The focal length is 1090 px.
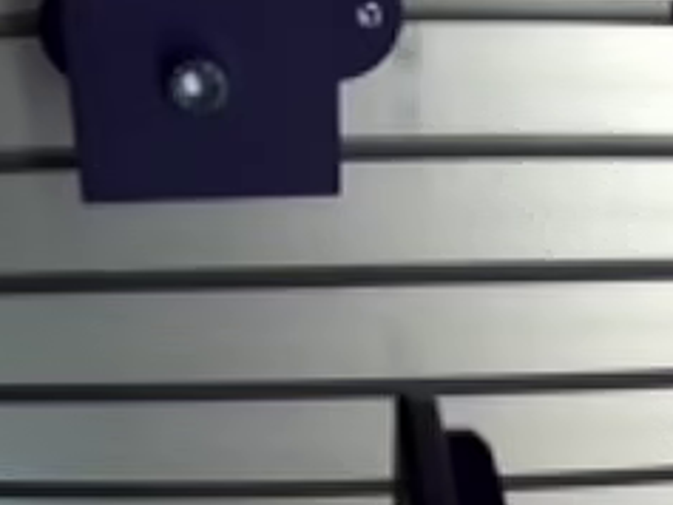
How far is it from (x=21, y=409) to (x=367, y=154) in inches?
6.90

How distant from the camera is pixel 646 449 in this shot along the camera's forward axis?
44.1 centimetres

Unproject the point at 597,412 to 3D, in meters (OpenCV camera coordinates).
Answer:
(0.106, 0.065, 0.431)

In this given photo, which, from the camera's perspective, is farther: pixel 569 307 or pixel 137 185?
pixel 569 307

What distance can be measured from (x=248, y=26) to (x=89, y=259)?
143 millimetres

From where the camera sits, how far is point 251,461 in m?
0.439

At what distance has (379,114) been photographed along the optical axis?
372 millimetres

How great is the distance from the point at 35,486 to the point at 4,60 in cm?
19.0

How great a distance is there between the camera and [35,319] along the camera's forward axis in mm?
408

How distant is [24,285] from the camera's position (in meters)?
0.405

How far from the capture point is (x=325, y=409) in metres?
0.428

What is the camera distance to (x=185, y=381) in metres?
0.421

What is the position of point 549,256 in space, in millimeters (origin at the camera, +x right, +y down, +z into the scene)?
(79, 1, 398)

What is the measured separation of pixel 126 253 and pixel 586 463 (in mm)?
207

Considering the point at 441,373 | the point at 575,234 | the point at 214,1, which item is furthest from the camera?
the point at 441,373

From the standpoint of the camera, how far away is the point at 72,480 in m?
0.442

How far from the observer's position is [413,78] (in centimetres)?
36.7

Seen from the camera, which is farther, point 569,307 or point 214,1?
point 569,307

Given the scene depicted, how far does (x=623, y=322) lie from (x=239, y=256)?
149 mm

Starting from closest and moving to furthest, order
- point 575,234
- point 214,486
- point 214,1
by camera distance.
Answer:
point 214,1
point 575,234
point 214,486

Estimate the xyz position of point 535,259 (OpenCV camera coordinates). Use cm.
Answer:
(7.5, 0.2, 40.6)

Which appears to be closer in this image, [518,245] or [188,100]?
[188,100]

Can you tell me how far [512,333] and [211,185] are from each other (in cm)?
15.7
